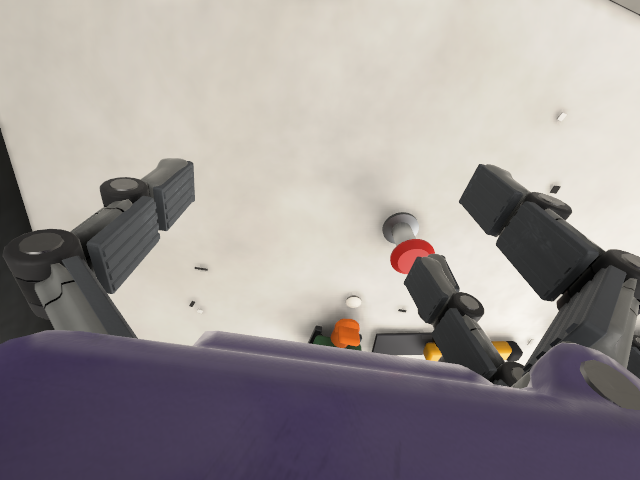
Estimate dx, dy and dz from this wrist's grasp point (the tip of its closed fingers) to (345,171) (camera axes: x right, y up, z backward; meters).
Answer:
(0.031, 0.073, -0.233)

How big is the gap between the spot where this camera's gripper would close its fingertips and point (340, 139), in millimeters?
236

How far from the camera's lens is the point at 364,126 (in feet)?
1.137

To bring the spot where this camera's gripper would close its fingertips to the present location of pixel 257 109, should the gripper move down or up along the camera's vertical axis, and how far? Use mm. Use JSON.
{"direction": "up", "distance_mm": 134}

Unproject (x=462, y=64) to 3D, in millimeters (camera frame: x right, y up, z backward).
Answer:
(152, 187, -310)

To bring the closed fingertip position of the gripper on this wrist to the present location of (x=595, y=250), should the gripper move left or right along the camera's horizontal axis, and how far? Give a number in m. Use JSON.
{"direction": "right", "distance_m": 0.074}

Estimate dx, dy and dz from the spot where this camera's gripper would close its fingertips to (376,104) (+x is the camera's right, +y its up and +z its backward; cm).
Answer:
(6.2, 13.9, -18.6)

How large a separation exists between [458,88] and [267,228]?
0.976 feet

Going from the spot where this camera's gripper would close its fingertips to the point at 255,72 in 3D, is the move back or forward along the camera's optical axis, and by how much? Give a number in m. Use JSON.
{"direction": "forward", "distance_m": 0.168}

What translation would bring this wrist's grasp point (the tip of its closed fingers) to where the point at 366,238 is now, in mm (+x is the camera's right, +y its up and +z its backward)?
(68, -14, -295)

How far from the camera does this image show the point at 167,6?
28.2 centimetres

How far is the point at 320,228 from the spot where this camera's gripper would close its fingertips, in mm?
285

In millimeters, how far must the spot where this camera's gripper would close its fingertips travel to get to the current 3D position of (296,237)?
297

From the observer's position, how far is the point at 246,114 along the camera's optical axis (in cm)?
33.9

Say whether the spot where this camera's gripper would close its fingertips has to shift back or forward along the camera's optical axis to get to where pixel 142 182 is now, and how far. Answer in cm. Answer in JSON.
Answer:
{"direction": "back", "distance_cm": 3.8}

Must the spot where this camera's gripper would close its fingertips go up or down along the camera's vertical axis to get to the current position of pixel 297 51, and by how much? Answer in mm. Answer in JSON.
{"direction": "up", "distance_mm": 180}

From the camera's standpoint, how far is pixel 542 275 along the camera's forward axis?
92mm

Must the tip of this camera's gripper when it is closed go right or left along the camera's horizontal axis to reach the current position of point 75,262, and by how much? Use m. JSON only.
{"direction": "left", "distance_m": 0.064}

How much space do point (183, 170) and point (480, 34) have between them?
1.087 feet

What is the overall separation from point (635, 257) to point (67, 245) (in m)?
0.152
